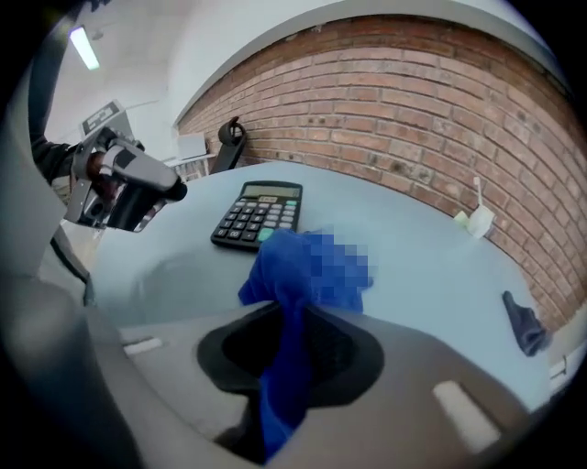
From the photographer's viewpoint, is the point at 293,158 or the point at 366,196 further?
the point at 293,158

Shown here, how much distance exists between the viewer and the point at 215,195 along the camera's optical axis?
1.105 feet

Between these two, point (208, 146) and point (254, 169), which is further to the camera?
point (208, 146)

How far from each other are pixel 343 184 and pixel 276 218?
34.0 centimetres

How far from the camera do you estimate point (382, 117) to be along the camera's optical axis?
1.158ft

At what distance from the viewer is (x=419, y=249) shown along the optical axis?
0.204 meters

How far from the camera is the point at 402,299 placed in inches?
5.23

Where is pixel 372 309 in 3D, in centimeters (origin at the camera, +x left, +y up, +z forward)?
(-8.4, -8.3, 12.8)

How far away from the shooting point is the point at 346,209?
30.1cm

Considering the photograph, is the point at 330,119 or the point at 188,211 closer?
the point at 188,211

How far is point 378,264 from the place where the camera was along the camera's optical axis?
178 millimetres

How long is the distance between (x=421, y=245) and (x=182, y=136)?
1.871 metres

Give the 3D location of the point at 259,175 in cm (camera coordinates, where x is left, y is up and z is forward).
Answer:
(13.2, 20.9, 47.7)

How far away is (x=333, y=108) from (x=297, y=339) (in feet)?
2.293

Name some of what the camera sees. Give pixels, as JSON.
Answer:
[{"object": "crumpled blue fabric cloth", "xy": [299, 267]}]

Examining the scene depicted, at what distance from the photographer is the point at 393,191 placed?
17.06 inches

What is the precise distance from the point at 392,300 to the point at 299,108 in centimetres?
77.6

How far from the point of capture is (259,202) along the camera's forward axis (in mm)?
224
